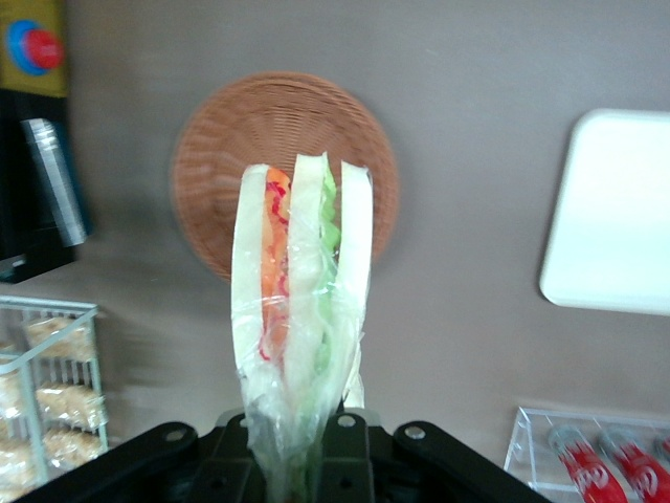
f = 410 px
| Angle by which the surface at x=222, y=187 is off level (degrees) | 1 deg |
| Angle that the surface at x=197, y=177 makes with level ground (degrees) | 55 deg |
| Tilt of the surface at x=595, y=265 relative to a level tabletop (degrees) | 1 deg |
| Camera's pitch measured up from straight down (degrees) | 17 deg |
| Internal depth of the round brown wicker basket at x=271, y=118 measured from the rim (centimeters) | 4 cm |
